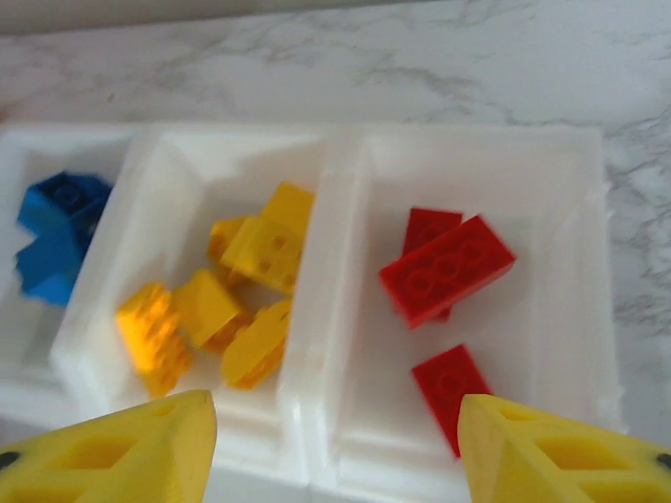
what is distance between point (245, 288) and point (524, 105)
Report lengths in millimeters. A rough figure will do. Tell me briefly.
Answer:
Measured in 3D, the distance from point (245, 288) to point (524, 105) is 234 millimeters.
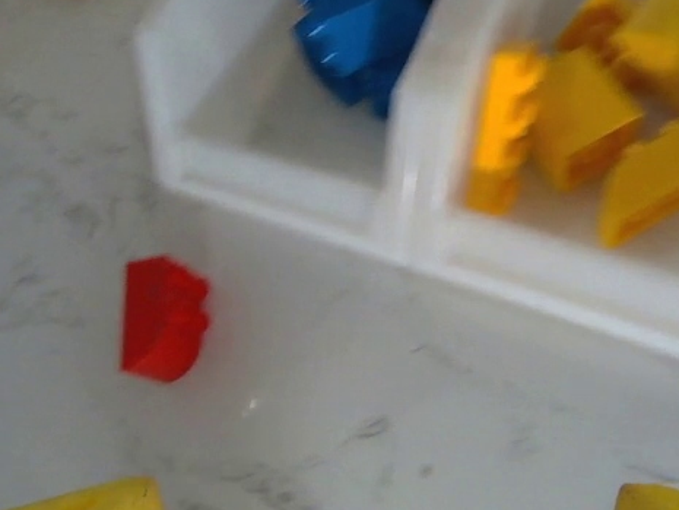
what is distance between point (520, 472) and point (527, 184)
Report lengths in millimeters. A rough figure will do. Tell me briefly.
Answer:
Measured in 3D, the distance from point (520, 472) to point (527, 184) is 117 millimeters.
